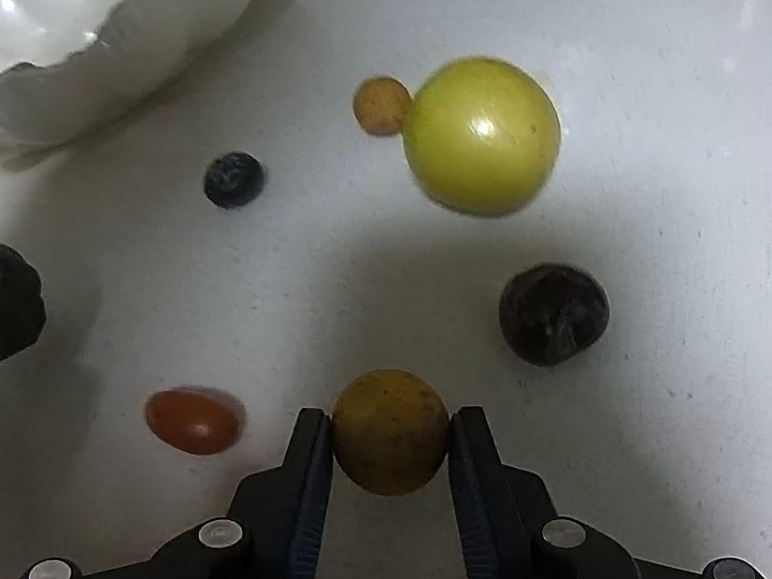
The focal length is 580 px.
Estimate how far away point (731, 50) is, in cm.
22.0
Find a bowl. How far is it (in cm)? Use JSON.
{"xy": [62, 37], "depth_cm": 32.3}
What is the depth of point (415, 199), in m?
0.195
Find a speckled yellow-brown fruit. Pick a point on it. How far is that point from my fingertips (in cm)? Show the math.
Where the fingertips would meet: pixel (394, 428), depth: about 12.9 cm
Speckled yellow-brown fruit: pixel (389, 429), depth: about 11.1 cm
Forward = object depth - fingertip depth = 11.1 - 12.9 = -1.8 cm
Right of the fingertips: about -0.1 cm
Down from the fingertips: about -0.5 cm
Total distance = sqrt(forward^2 + right^2 + down^2) = sqrt((-1.8)^2 + (-0.1)^2 + (-0.5)^2) = 1.9 cm
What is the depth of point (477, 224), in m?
0.185
